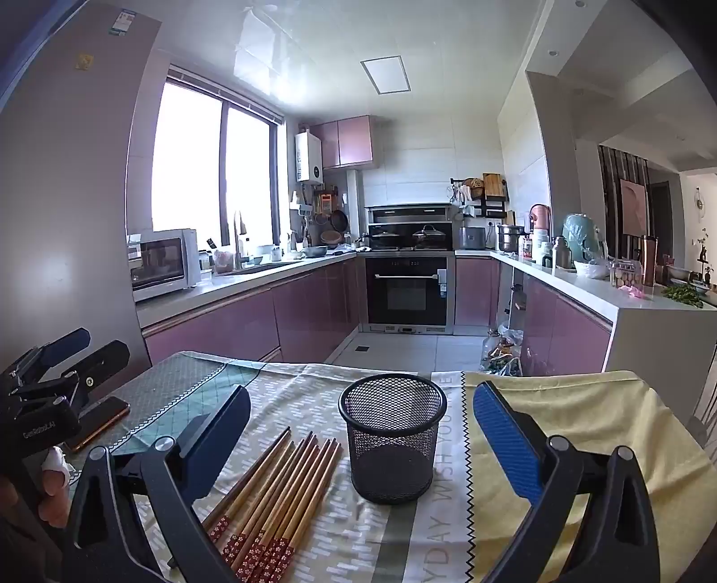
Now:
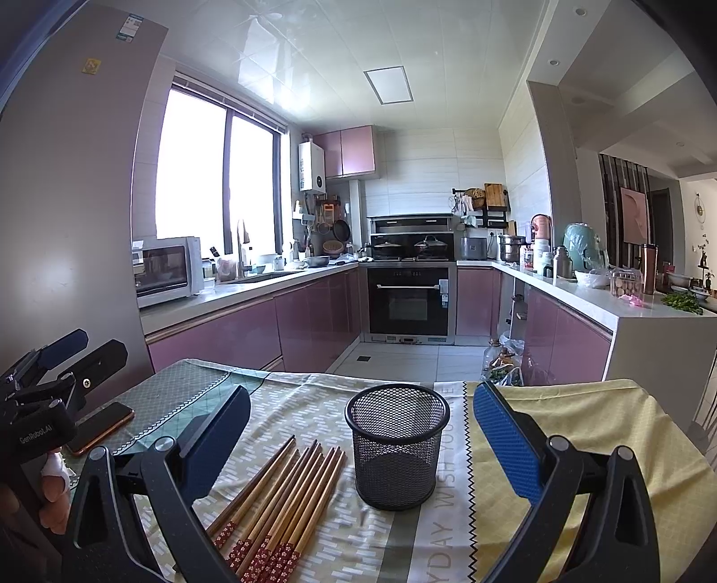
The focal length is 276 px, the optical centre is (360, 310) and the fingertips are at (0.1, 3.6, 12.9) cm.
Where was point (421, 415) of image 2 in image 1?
[417, 405]
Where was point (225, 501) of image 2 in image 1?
[220, 495]
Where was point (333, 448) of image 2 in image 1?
[329, 440]
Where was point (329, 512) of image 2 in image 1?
[324, 506]
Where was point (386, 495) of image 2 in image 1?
[382, 488]
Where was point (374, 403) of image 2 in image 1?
[370, 393]
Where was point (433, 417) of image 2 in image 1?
[429, 408]
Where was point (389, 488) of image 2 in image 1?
[384, 481]
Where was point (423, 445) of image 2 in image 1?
[419, 438]
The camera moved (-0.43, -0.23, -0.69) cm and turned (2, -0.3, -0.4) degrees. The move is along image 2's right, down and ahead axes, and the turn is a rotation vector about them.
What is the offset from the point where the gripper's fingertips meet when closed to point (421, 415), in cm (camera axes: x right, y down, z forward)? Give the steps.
In image 1: (417, 405)
Lens distortion: small
With the camera's turn undone = (417, 405) rotated by (-2, 0.3, 0.4) degrees = (419, 416)
Shift in x = 419 − 421 = -2 px, too small to triangulate
Depth ≈ 23.9 cm
Right of the camera ≈ 5.6 cm
Down from the camera ≈ 9.7 cm
From the fingertips = (right, down, depth) − fingertips = (5.6, 9.7, 23.9) − (0.1, 3.6, 12.9) = (5.5, 6.1, 11.0) cm
Would the fingertips close on that exact spot? no
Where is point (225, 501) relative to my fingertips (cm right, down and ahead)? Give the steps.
In image 1: (220, 495)
Lens distortion: too large to triangulate
Depth ≈ 20.6 cm
Right of the camera ≈ -13.7 cm
Down from the camera ≈ 19.5 cm
From the fingertips = (right, down, depth) − fingertips = (-13.7, 19.5, 20.6) − (0.1, 3.6, 12.9) = (-13.8, 15.9, 7.7) cm
Would the fingertips close on that exact spot? no
